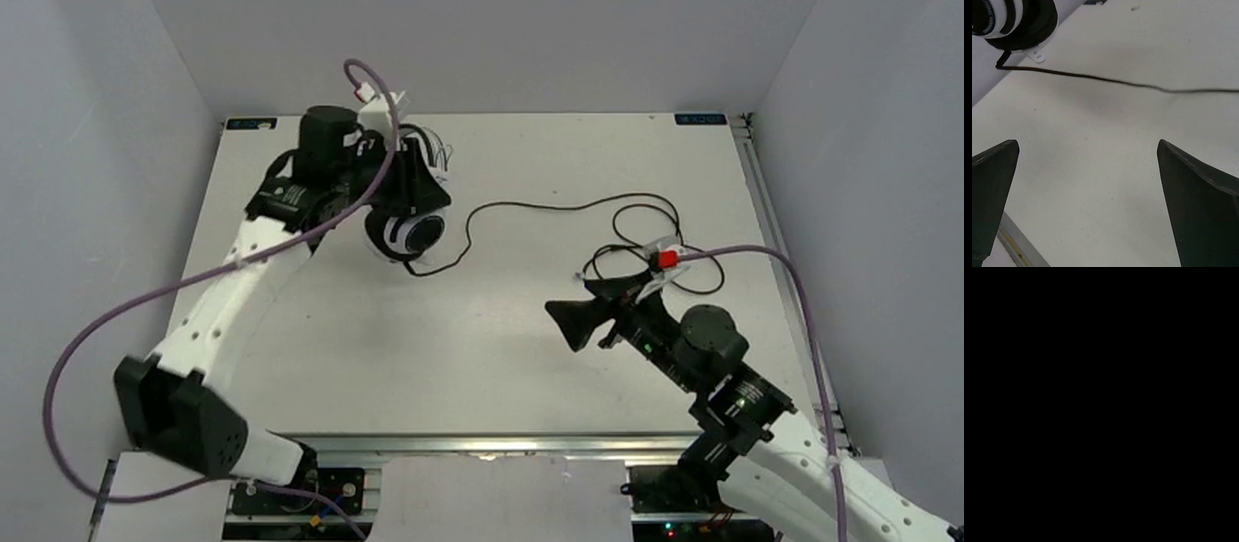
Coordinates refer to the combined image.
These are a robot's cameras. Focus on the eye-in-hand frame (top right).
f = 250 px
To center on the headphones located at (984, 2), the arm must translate left.
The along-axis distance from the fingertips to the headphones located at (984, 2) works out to 6.1 in.
